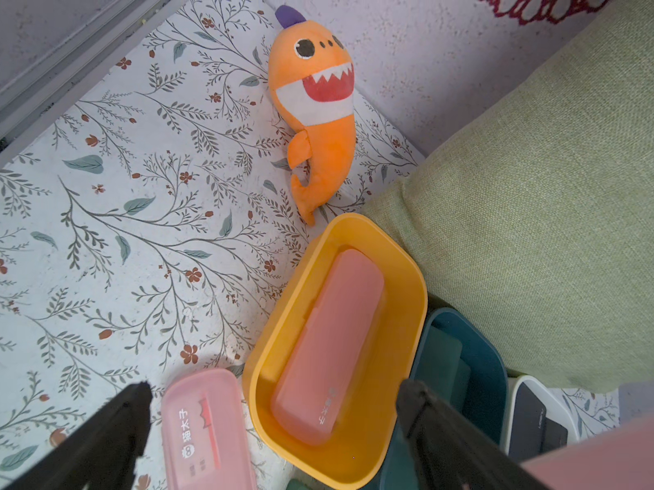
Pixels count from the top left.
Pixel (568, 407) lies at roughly 0.607 m from the camera.
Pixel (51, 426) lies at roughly 0.191 m from the camera.
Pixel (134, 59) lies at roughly 0.282 m from the camera.
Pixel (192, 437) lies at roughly 0.232 m from the camera.
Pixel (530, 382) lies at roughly 0.442 m from the camera.
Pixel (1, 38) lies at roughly 0.219 m from the camera.
